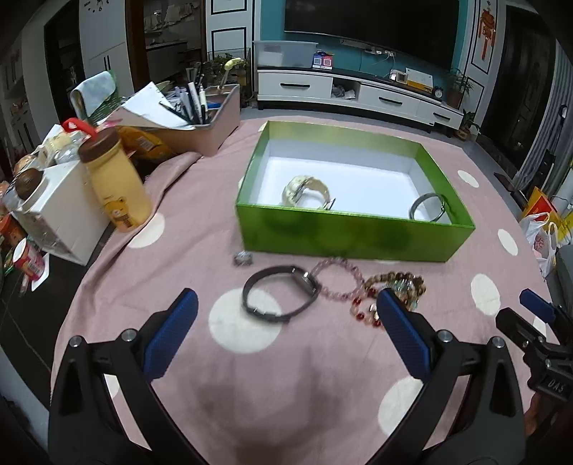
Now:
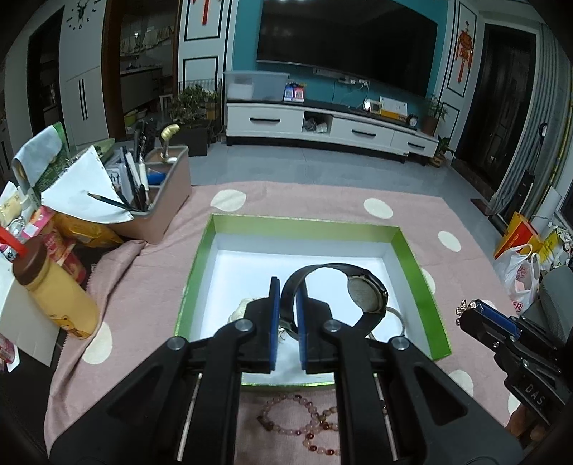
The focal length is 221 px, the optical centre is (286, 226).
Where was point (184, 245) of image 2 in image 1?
[238, 155]
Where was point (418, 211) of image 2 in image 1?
[439, 152]
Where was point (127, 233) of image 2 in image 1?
[183, 149]
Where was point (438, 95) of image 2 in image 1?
[462, 70]
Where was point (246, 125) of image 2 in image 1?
[277, 90]
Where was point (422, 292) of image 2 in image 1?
[444, 187]
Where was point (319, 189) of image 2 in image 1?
[352, 125]
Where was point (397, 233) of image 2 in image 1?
[420, 148]
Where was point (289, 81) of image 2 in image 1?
[317, 50]
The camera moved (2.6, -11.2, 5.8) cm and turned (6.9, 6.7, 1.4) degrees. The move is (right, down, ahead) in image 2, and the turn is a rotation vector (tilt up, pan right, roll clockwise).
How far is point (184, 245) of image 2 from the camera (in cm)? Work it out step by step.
Match in image 1: (238, 155)
Lens distortion: too large to triangulate
Depth by eye ≈ 32.5 cm
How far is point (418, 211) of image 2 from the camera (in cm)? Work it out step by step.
Match in image 1: (439, 152)
Lens distortion: too large to triangulate
Depth by eye ≈ 48.1 cm
